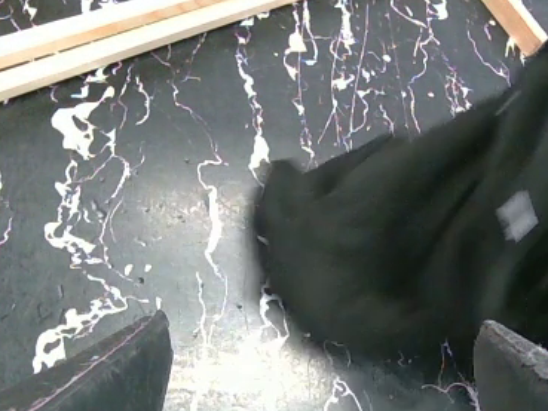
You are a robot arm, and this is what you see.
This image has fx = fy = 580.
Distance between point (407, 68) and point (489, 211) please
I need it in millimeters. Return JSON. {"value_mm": 245}
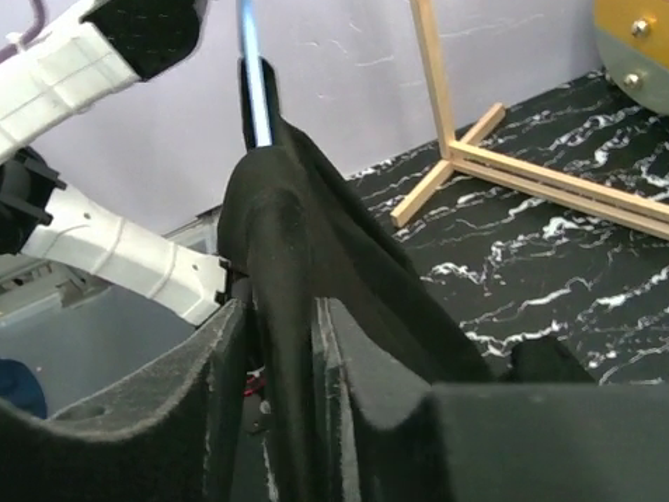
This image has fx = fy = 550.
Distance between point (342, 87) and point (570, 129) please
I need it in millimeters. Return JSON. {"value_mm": 336}
